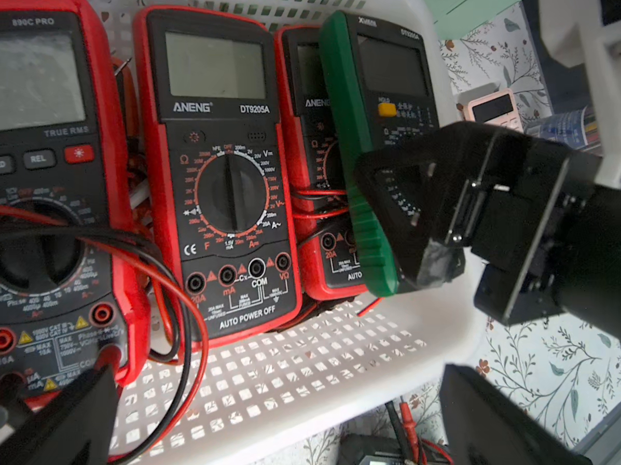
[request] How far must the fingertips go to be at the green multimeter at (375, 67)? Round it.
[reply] about 0.20 m
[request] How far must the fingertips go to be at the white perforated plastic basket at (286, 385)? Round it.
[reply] about 0.13 m
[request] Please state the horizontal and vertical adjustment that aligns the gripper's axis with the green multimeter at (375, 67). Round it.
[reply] 0.07 m to the right, then 0.05 m up
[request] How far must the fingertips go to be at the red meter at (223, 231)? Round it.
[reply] about 0.12 m
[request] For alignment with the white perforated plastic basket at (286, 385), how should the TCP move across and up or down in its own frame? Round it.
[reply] 0.01 m to the right, then 0.11 m down
